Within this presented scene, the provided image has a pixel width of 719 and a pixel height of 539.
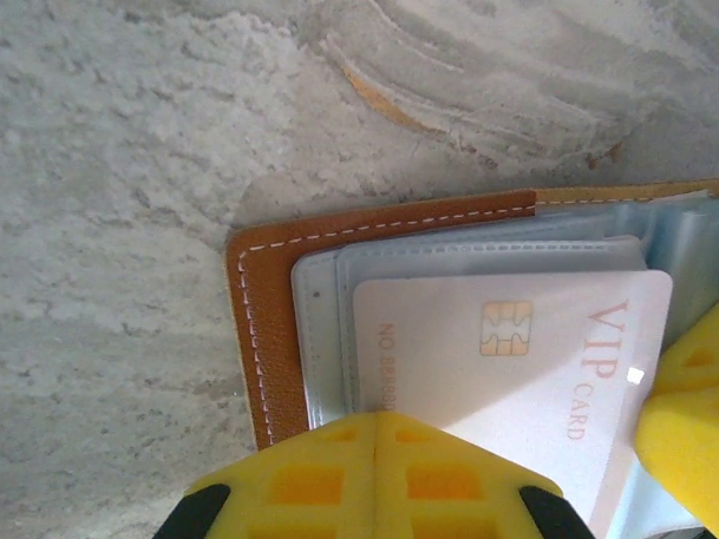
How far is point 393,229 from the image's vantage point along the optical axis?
0.081 m

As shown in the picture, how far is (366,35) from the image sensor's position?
7.1cm

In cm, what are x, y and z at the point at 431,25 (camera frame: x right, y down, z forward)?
(1.2, -4.0, 7.5)

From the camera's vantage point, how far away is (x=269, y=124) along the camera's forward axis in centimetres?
7.0

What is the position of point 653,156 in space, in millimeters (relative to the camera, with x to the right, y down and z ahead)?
(74, -29, 115)

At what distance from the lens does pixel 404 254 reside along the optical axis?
0.076 metres

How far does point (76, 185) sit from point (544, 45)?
8.3 centimetres

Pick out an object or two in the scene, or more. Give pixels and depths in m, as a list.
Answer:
- whitish-pink VIP card (516, 372): 0.083 m

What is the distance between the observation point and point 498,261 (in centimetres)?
7.7

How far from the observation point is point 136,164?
2.51 inches

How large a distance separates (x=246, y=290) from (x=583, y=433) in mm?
69

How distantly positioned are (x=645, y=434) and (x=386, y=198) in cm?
6.5

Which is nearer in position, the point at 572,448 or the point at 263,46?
the point at 263,46

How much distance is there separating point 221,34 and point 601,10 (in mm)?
74

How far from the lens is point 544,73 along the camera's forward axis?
0.292ft

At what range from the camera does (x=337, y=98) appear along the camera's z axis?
73 millimetres

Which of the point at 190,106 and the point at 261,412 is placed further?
the point at 261,412
